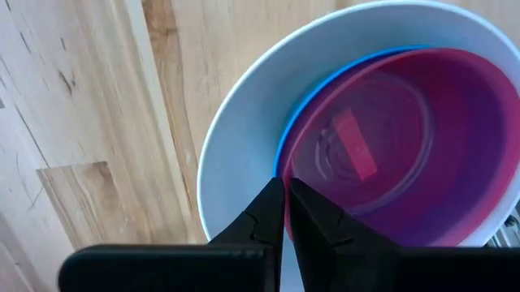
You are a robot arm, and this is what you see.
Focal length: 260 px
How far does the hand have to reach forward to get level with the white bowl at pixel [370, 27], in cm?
2.0 cm
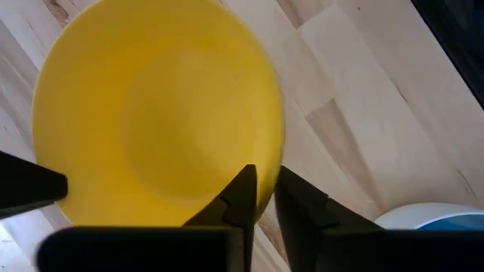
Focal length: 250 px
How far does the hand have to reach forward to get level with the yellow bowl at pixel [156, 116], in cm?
3.9 cm
